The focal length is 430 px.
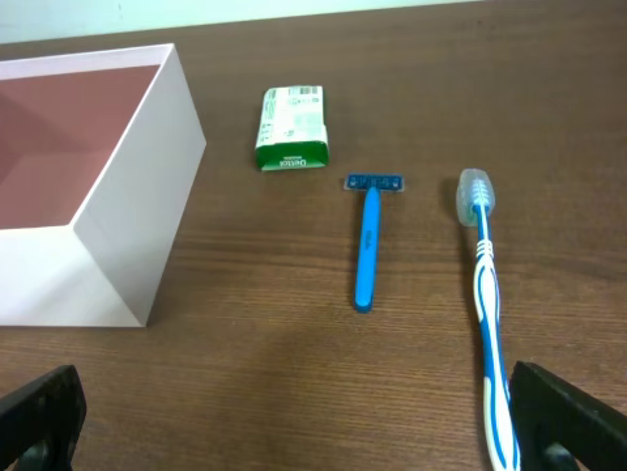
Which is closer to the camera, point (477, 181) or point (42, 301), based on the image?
point (42, 301)

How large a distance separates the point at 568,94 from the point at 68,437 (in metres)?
0.436

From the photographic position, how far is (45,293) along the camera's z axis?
0.765 feet

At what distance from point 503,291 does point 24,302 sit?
0.938 feet

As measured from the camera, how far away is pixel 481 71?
0.422 meters

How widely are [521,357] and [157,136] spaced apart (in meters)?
0.255

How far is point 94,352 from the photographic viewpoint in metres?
0.249

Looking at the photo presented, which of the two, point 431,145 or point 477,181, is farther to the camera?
point 431,145

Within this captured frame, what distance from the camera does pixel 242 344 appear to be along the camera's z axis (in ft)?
0.805

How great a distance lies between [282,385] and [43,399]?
0.533 feet

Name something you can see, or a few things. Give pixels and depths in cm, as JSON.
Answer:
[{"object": "blue razor", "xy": [366, 242], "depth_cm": 26.9}, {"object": "blue-and-white toothbrush", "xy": [486, 301], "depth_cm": 23.7}]

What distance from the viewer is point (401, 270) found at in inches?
10.70

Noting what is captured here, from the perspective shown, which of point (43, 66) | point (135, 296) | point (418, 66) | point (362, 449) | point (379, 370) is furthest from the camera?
point (418, 66)

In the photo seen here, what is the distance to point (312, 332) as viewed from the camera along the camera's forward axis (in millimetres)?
247

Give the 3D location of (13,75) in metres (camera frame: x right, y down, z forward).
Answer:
(-0.248, -0.132, 0.331)

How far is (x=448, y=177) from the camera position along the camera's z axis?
32.5 cm

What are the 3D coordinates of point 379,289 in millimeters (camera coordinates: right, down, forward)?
(40, 33, 263)

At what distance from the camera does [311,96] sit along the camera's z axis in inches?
14.45
